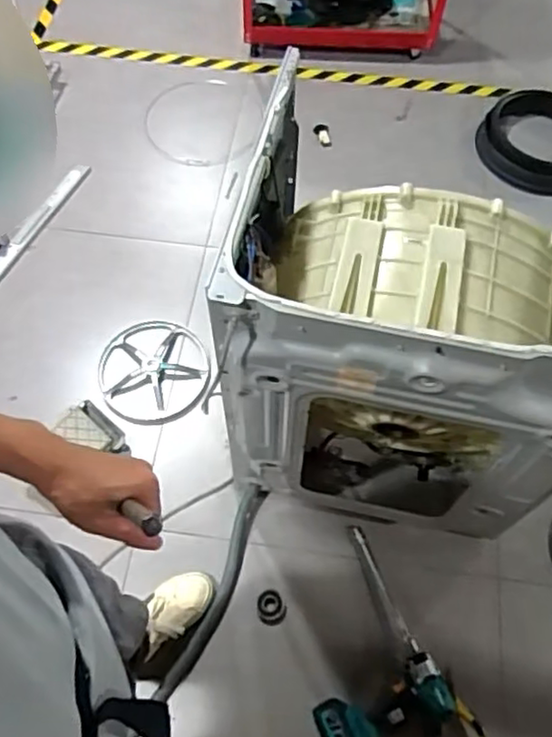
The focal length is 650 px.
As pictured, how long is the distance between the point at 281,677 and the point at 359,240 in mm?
880

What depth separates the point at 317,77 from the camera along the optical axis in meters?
2.10

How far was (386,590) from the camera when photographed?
1355 mm

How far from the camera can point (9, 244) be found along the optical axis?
5.743 ft

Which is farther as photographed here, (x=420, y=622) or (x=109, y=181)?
(x=109, y=181)

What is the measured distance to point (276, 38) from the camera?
2.07 m

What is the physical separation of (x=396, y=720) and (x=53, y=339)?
1.14 meters

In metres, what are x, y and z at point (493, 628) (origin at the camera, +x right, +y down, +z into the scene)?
(0.444, 0.526, 1.354)

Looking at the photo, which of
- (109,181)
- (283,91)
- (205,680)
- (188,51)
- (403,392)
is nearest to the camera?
(403,392)

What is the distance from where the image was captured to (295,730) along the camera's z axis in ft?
4.16

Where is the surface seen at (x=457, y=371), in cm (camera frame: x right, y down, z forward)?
(22.2, 0.2, 79.5)

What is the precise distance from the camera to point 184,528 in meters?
1.44

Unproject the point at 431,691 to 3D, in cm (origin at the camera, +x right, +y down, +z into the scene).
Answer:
(29.0, 59.5, 124.2)

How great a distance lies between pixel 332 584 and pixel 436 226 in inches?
31.99

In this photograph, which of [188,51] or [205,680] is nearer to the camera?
[205,680]

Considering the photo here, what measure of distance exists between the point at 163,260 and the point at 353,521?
2.808 ft

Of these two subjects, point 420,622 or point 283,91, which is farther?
point 420,622

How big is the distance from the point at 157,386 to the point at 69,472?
107.8cm

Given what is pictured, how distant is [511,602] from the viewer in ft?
4.50

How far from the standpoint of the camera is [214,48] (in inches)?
81.60

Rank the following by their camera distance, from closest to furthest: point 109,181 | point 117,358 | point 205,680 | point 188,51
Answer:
point 205,680 < point 117,358 < point 109,181 < point 188,51

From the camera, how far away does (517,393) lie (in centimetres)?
81.3

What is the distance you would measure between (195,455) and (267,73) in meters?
1.30
